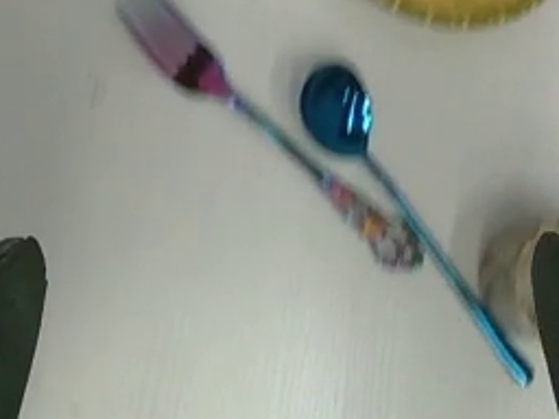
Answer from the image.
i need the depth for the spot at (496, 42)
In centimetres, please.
46.5
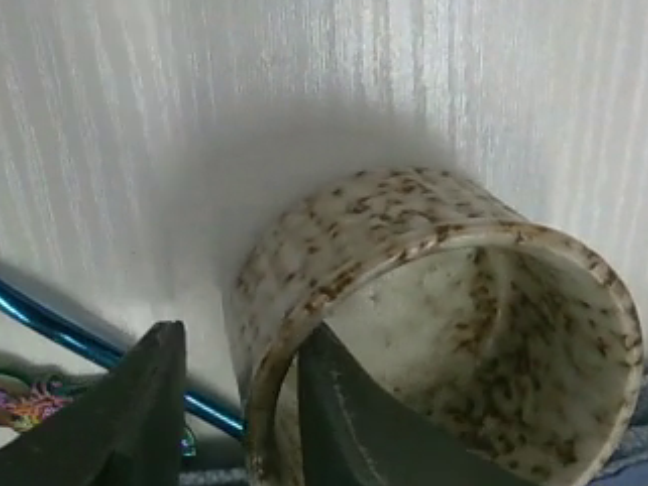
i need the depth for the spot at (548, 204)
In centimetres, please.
17.0
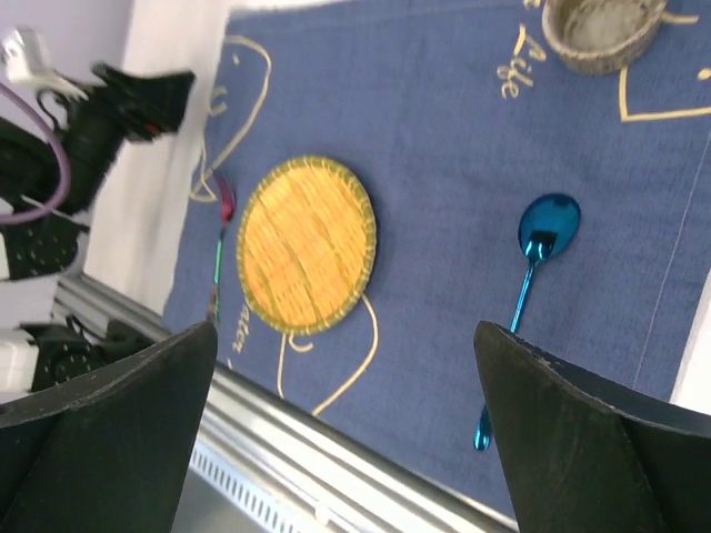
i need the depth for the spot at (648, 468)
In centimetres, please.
6.3
